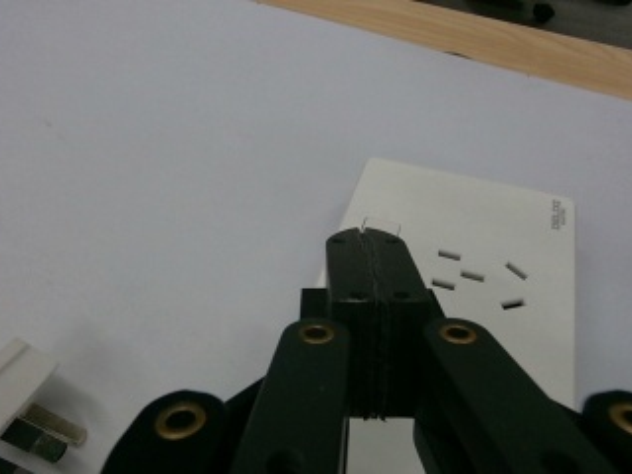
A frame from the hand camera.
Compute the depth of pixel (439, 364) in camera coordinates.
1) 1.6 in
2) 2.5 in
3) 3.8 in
2) 2.5 in
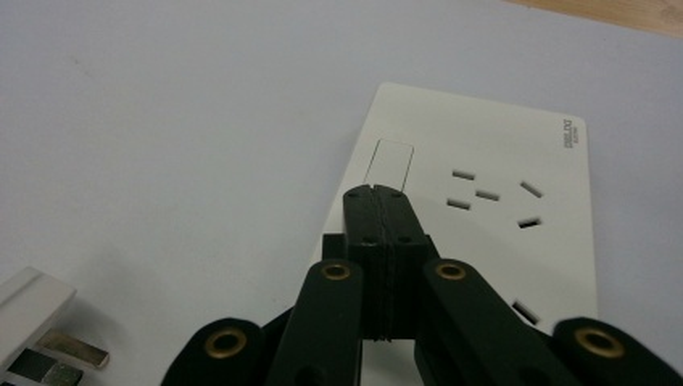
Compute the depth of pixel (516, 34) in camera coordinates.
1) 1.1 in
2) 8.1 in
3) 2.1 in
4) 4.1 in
2) 8.1 in
